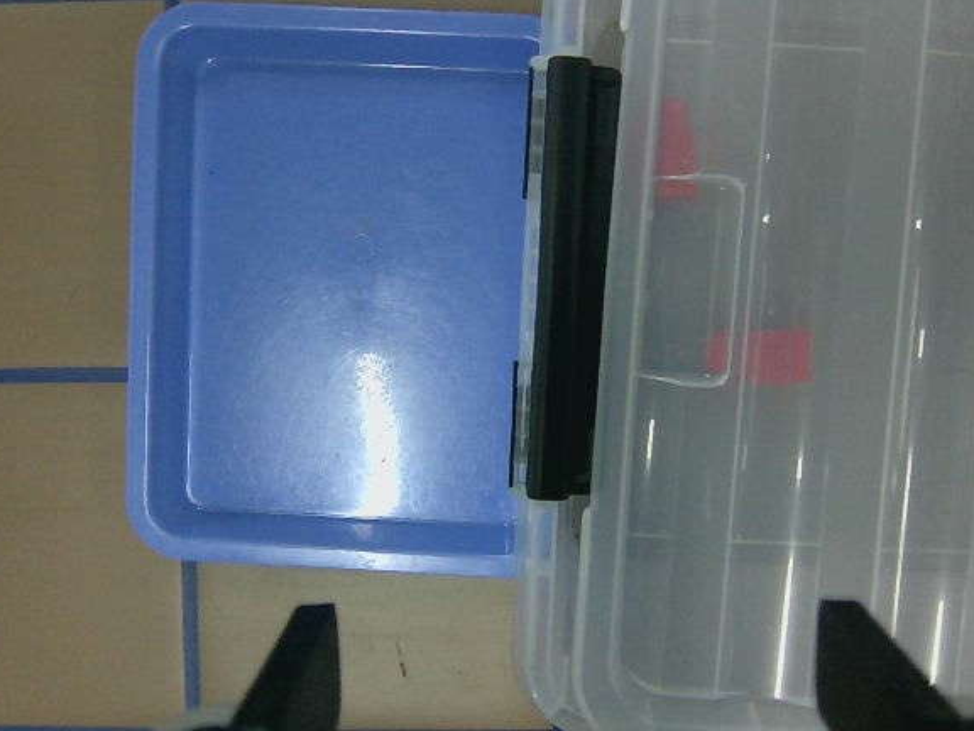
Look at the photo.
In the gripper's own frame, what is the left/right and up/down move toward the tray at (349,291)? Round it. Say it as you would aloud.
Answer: twelve centimetres to the left; five centimetres up
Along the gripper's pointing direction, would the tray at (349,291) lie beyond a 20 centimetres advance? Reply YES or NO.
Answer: YES
